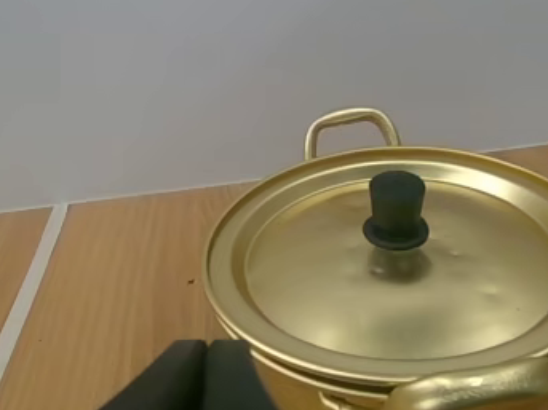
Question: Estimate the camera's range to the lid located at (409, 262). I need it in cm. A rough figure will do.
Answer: 25

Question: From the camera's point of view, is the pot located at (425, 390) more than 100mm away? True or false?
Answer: true

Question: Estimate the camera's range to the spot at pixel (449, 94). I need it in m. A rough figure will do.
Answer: 0.46

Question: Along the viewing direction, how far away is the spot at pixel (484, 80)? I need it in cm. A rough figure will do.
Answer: 45

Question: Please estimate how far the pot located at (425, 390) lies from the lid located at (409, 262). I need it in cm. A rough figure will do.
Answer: 8

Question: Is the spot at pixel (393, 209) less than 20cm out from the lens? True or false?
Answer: false

